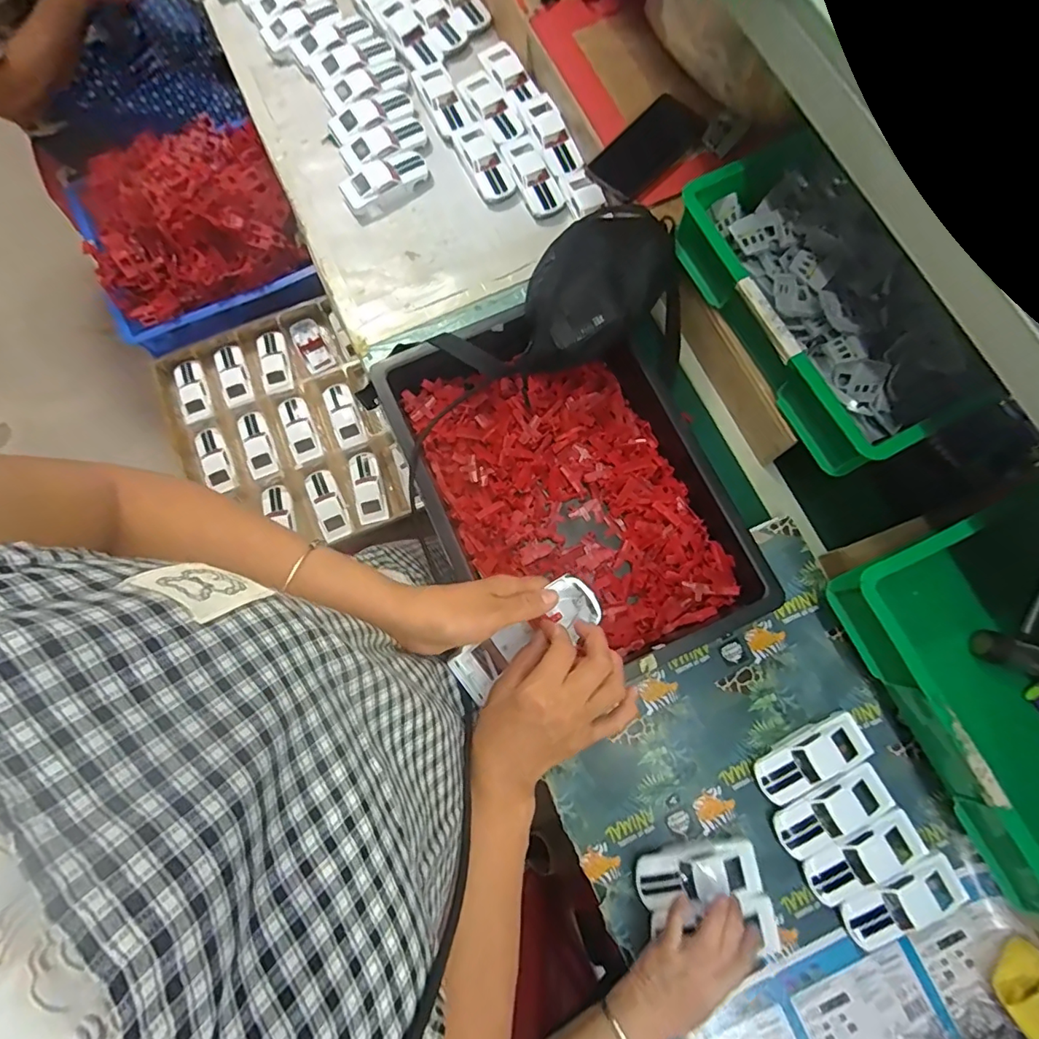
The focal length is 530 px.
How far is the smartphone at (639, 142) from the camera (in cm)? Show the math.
Edges: (607, 194), (695, 111)
Actual size across the view: about 15.6 cm
Size in pixels = sqrt((695 - 607)^2 + (194 - 111)^2) = 121 px
Depth = focal length * actual size / size in pixels = 530 * 15.6 / 121 = 68.3 cm
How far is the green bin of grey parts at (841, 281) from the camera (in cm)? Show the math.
Edges: (730, 162), (921, 439)
Actual size across the view: about 36.8 cm
Size in pixels = sqrt((921 - 730)^2 + (439 - 162)^2) = 336 px
Depth = focal length * actual size / size in pixels = 530 * 36.8 / 336 = 58.0 cm
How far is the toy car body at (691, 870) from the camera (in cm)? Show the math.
Edges: (634, 883), (757, 861)
Actual size across the view: about 13.6 cm
Size in pixels = sqrt((757 - 634)^2 + (883 - 861)^2) = 125 px
Depth = focal length * actual size / size in pixels = 530 * 13.6 / 125 = 57.7 cm
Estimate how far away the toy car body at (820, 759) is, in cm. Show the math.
Edges: (758, 787), (862, 729)
Actual size across the view: about 13.4 cm
Size in pixels = sqrt((862 - 758)^2 + (787 - 729)^2) = 119 px
Depth = focal length * actual size / size in pixels = 530 * 13.4 / 119 = 59.7 cm
